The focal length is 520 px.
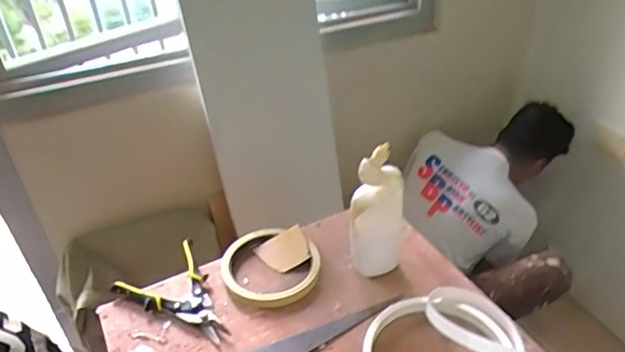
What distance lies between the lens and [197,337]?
85.2cm

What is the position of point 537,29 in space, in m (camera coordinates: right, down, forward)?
(0.643, -0.420, 1.482)

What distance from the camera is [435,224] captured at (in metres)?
1.454

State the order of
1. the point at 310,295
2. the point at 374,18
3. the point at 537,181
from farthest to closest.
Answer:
the point at 537,181 > the point at 374,18 > the point at 310,295

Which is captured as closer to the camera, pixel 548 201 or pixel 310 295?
pixel 310 295

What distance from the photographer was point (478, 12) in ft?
4.785

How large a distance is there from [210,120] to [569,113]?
3.454 ft

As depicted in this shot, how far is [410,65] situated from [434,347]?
3.075 feet

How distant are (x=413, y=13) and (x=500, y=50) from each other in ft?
0.973

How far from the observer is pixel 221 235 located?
138.9 centimetres

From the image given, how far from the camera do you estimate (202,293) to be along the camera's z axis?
90.6 centimetres

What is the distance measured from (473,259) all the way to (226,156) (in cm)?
78.4

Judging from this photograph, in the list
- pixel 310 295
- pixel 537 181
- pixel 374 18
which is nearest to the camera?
pixel 310 295

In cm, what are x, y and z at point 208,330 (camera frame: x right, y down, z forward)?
(-17.2, 25.7, 85.8)

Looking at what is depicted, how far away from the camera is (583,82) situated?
4.910 ft

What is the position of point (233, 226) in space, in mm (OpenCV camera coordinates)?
(-211, 136, 1382)

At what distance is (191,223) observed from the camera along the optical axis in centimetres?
141.4

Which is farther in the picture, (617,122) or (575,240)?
(575,240)

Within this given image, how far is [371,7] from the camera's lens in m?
1.477

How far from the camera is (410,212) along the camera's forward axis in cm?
150.6

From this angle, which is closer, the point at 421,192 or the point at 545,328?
the point at 421,192

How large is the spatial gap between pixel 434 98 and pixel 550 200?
483 millimetres

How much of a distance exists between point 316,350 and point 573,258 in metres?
1.172
